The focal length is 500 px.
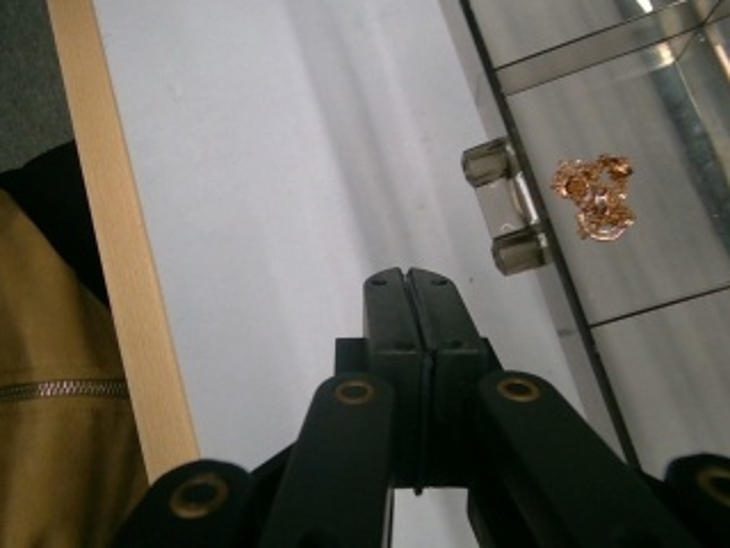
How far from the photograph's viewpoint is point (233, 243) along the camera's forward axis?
0.213 meters

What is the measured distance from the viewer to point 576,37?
21.4 cm

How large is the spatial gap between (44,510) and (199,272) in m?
0.134

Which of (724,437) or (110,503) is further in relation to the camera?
(110,503)

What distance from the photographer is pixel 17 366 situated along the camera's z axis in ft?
0.795

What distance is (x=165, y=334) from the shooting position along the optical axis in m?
0.229

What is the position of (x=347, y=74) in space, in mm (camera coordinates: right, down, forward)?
(-8, -89, 221)

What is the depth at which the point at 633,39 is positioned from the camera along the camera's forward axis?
0.211 m

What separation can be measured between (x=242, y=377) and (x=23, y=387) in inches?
4.85

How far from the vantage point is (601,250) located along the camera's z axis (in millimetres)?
199

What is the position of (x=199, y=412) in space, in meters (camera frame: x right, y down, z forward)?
(-0.068, 0.057, 0.203)

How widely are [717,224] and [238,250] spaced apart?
0.195 m

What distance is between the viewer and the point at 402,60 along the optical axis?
0.219 metres

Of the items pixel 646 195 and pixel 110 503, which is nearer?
pixel 646 195

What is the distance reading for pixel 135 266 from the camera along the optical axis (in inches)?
9.26

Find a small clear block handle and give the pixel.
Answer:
[500,206]

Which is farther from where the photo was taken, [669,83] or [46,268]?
[46,268]

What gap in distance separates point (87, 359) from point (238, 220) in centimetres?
11.5
